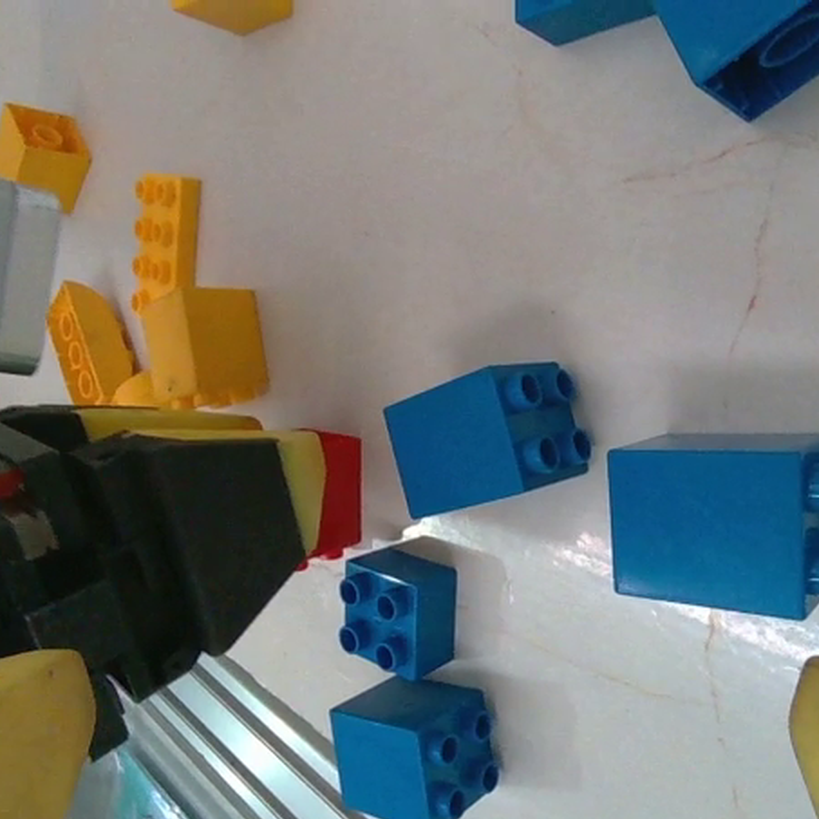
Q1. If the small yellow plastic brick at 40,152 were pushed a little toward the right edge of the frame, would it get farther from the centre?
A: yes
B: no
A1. B

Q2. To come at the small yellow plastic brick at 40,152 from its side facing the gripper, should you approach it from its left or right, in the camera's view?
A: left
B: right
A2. B

